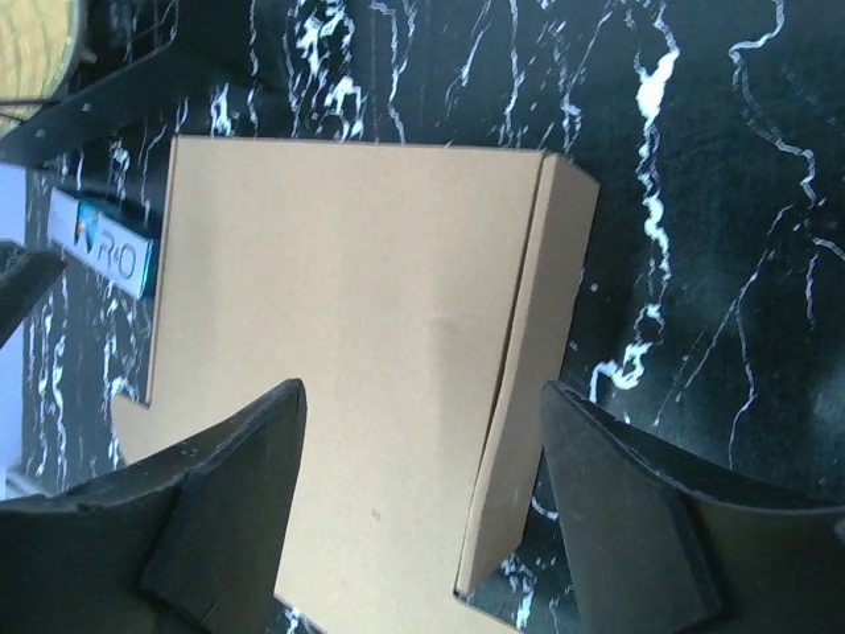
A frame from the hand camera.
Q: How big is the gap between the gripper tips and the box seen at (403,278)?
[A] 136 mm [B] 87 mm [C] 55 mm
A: B
